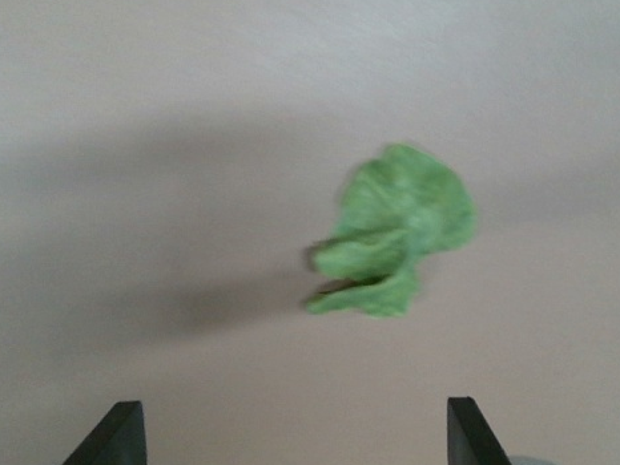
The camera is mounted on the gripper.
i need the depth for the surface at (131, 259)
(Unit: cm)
about 33.0 cm
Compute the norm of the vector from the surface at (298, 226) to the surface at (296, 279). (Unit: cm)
about 3.6 cm
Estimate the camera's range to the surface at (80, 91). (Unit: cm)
about 30.1 cm
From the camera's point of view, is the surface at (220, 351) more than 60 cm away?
no
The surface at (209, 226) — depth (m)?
about 0.327 m
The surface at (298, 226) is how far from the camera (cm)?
about 33.0 cm
